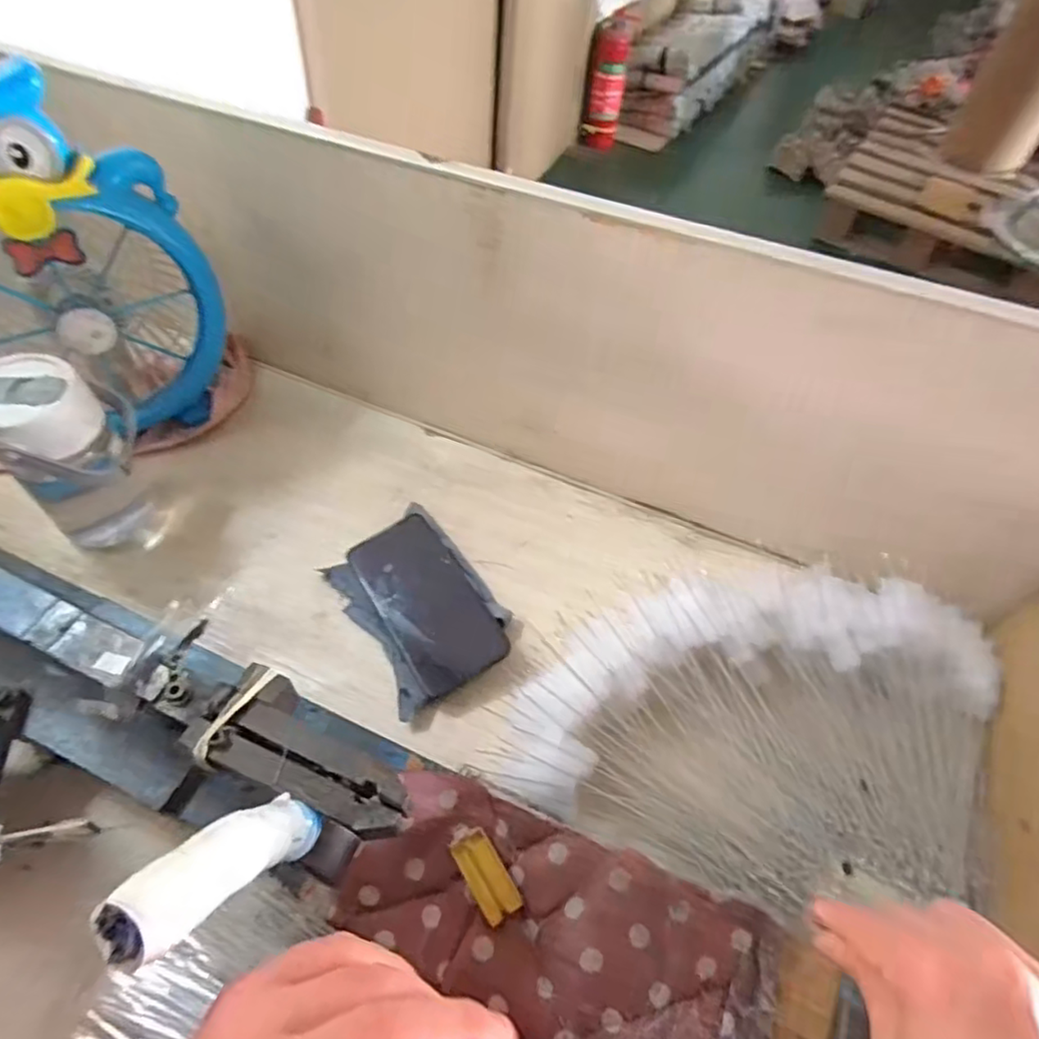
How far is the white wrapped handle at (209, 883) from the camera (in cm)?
24.4
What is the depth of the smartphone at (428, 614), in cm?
54.2
